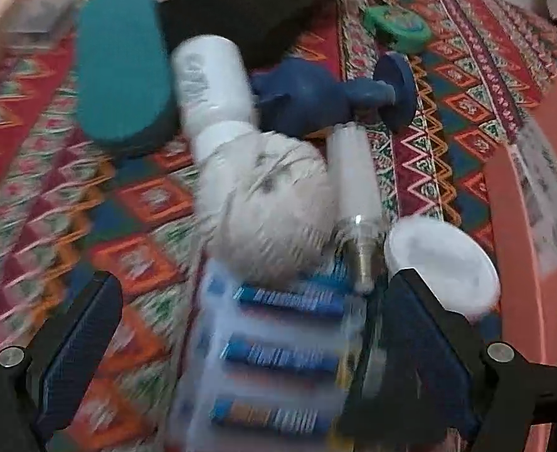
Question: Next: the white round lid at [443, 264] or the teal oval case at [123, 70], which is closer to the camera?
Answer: the white round lid

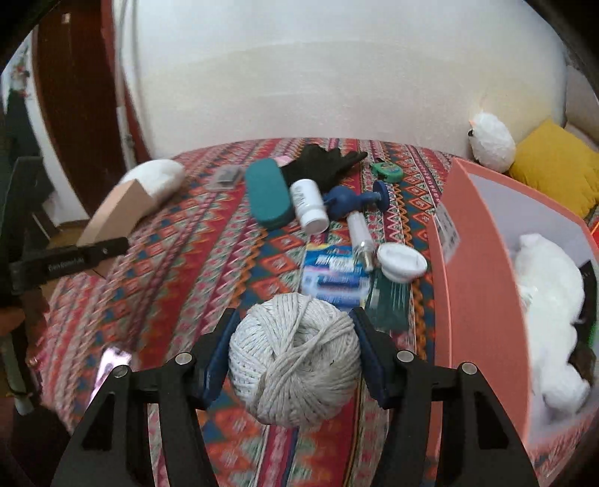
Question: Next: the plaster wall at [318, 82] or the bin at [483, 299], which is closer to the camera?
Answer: the bin

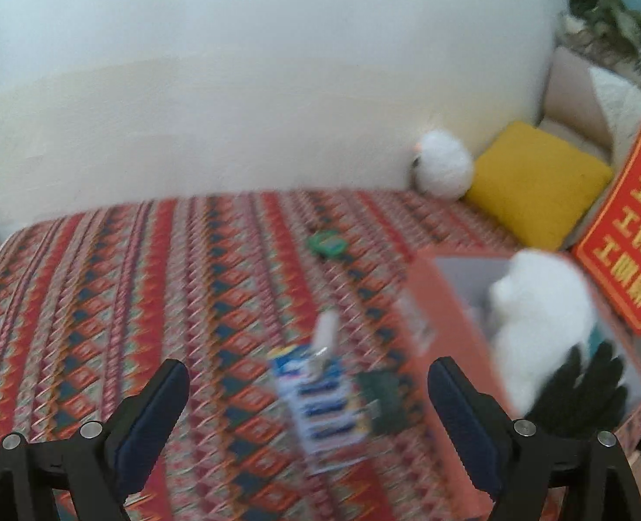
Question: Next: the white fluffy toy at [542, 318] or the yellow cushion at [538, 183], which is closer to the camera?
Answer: the white fluffy toy

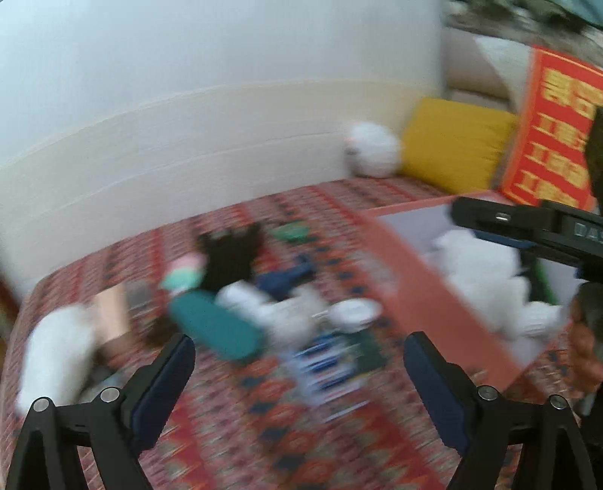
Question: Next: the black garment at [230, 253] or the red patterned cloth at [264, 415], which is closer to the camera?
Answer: the red patterned cloth

